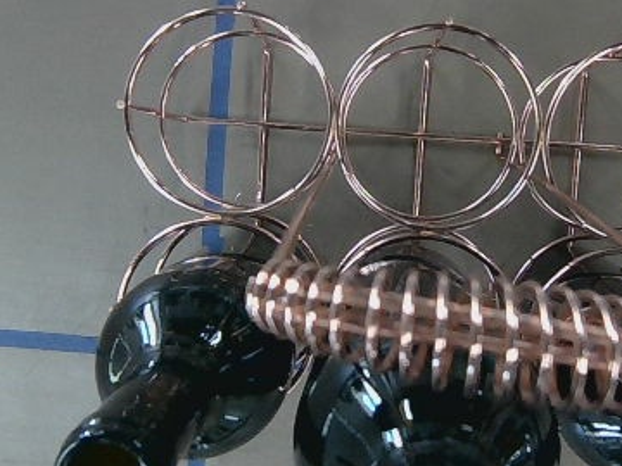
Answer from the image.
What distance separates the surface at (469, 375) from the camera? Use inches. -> 4.9 in
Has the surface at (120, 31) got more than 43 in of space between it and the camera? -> no
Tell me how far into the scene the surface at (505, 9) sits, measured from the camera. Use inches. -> 16.8 in
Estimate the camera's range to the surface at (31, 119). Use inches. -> 18.1 in
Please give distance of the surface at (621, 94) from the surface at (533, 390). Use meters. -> 0.343 m
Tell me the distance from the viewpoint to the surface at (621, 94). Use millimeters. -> 424 mm
